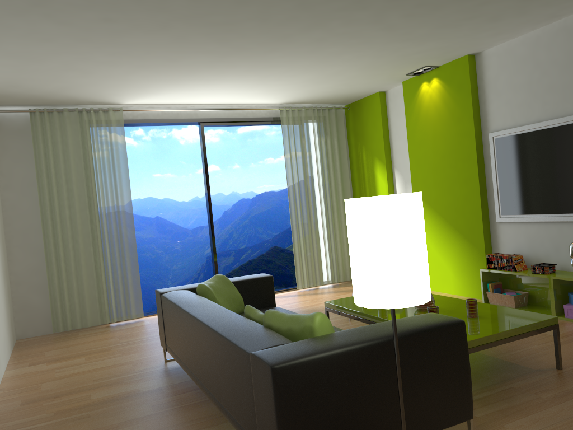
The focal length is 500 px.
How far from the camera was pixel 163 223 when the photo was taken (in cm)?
1248

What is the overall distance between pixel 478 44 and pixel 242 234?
8.92m

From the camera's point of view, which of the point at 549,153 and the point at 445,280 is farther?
the point at 445,280

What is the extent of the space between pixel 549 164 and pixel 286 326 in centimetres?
339

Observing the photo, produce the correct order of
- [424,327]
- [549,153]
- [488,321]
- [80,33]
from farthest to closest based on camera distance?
1. [549,153]
2. [80,33]
3. [488,321]
4. [424,327]

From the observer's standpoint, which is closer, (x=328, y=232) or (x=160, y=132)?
(x=328, y=232)

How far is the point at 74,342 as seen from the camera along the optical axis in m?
5.24

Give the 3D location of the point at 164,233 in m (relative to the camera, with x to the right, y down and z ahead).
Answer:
(-3.08, 0.46, 12.49)

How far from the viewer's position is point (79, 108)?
5967 millimetres

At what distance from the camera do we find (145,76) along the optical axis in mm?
4917

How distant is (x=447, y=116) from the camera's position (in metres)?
5.61

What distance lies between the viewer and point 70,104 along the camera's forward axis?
18.9ft

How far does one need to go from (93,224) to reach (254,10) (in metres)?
3.51

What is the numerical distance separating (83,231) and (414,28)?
13.9 feet

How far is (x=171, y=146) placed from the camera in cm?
1259

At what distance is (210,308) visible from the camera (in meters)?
3.19

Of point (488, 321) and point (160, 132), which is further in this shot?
point (160, 132)

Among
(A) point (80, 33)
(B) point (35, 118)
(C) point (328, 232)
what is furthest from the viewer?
(C) point (328, 232)

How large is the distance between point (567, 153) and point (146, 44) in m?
3.76

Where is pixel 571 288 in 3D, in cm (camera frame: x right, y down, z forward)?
(259, 66, 450)

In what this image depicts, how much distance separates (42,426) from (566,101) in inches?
191

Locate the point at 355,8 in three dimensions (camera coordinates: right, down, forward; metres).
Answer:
(0.51, -1.53, 3.67)

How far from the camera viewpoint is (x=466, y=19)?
4.15 meters
